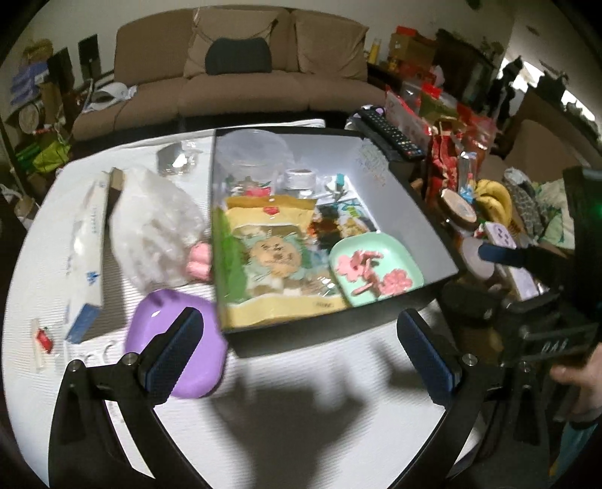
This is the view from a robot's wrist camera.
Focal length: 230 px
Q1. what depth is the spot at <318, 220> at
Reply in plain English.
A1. Roughly 39.6 centimetres from the viewpoint.

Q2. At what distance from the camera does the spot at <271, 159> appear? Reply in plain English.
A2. The camera is 32.7 centimetres from the spot at <271, 159>.

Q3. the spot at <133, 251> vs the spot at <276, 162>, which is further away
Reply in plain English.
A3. The farther one is the spot at <276, 162>.

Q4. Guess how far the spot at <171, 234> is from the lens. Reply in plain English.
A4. Close to 24.8 centimetres.

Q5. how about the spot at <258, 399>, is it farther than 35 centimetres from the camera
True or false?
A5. False.

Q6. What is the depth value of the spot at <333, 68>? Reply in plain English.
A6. About 121.3 centimetres.

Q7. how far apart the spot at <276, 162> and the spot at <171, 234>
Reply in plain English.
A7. About 17.9 centimetres apart.

